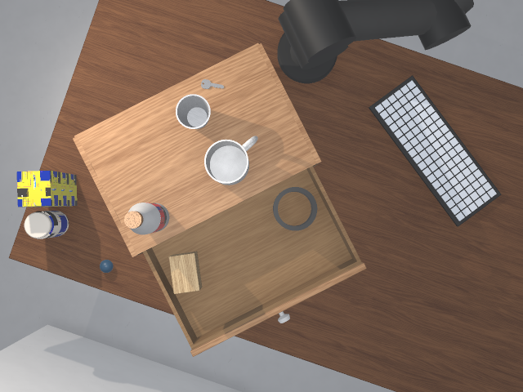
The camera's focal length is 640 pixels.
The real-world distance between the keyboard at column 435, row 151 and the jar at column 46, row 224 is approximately 0.92 metres.
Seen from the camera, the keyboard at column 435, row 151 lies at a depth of 1.55 metres.
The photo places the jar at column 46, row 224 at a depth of 1.42 metres.
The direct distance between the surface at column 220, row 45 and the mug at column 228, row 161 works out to 0.37 metres.
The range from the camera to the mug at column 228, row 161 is 1.33 metres.
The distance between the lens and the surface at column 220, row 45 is 1.56 metres.
